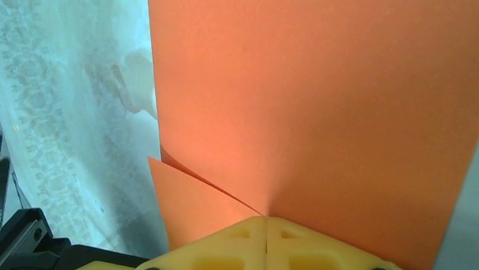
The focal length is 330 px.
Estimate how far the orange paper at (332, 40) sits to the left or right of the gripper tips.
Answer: 12 mm right
